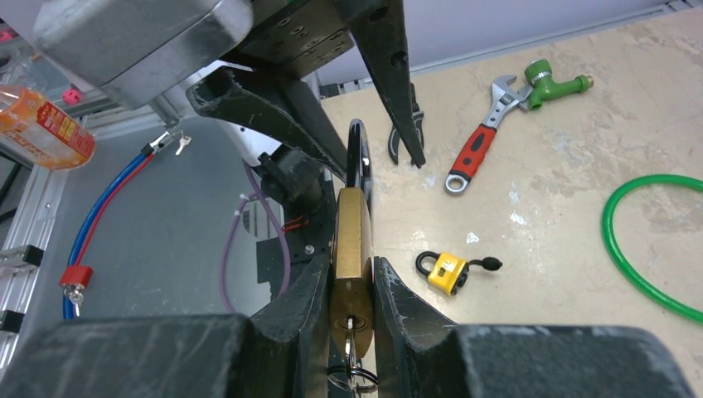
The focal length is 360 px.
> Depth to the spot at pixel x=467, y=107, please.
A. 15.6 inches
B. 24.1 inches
B
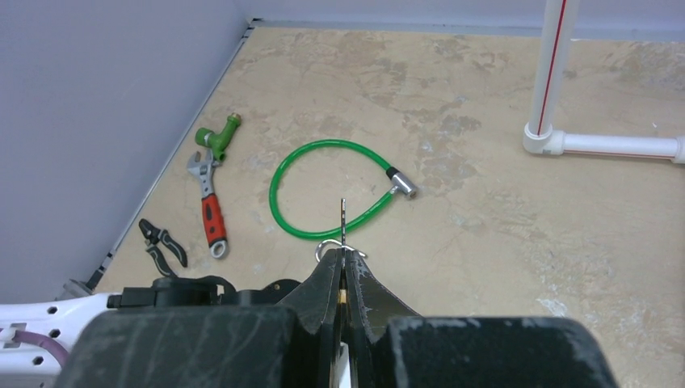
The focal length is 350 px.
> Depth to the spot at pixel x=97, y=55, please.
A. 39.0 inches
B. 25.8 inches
B
